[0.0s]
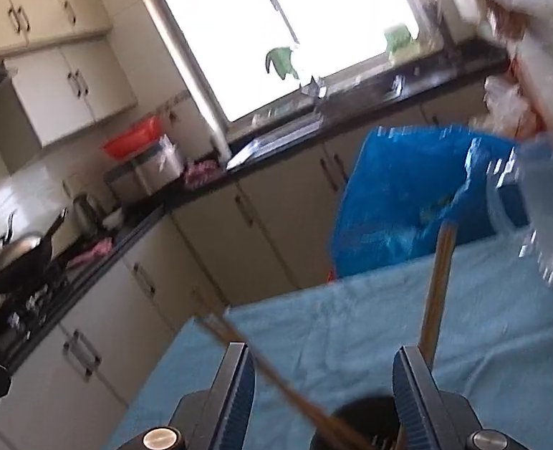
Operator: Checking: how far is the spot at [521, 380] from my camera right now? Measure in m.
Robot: approximately 0.33 m
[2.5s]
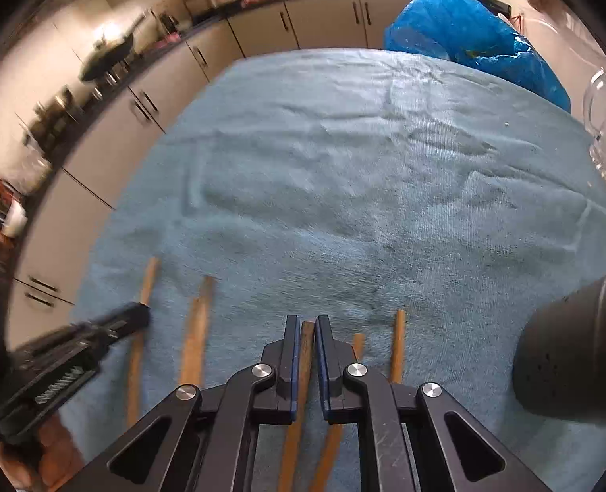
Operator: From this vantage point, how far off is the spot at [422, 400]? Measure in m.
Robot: approximately 0.06 m
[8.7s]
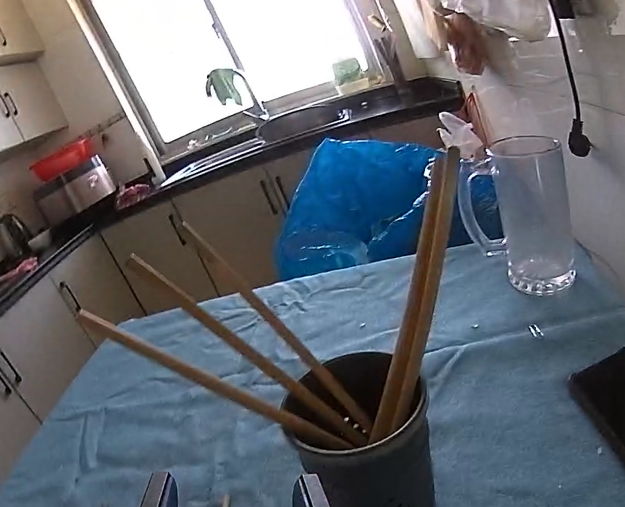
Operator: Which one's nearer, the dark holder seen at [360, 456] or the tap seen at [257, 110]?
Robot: the dark holder
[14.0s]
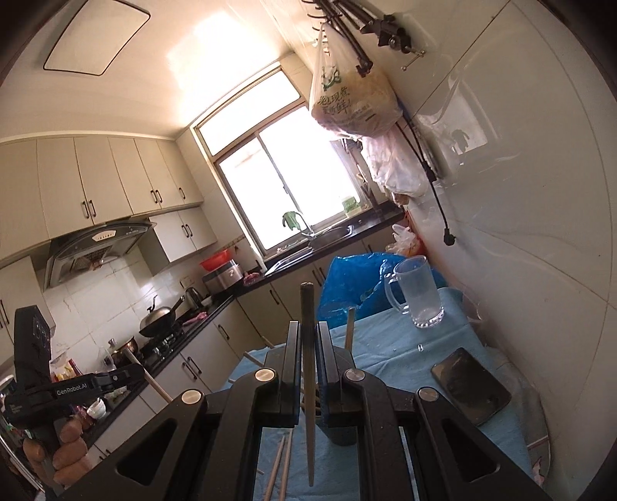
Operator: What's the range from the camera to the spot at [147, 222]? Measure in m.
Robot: approximately 1.40 m
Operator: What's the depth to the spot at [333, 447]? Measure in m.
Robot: approximately 0.31 m
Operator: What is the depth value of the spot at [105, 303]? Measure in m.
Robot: approximately 1.25 m
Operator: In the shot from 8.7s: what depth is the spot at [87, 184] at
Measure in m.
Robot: approximately 1.58 m
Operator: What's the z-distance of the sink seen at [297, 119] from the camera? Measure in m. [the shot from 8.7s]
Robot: approximately 1.60 m
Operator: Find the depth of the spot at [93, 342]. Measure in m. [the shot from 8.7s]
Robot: approximately 1.44 m
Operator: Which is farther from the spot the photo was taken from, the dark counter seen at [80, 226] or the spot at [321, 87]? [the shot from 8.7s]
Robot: the spot at [321, 87]
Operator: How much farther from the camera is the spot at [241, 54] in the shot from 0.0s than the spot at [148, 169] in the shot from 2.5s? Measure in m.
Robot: 1.87 m
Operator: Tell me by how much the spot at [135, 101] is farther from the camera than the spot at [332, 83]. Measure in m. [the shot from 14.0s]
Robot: approximately 0.73 m
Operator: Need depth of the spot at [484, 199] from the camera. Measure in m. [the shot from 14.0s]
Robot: approximately 0.34 m
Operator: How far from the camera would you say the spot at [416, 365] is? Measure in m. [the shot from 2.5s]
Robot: approximately 0.11 m
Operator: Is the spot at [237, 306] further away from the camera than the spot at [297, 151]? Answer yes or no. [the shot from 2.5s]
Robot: no
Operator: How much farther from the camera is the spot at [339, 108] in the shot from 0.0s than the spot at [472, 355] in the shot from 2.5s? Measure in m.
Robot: 1.50 m
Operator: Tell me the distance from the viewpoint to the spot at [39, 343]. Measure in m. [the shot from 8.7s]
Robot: approximately 1.18 m
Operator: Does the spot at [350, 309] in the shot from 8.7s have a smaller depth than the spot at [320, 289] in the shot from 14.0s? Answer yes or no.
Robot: yes
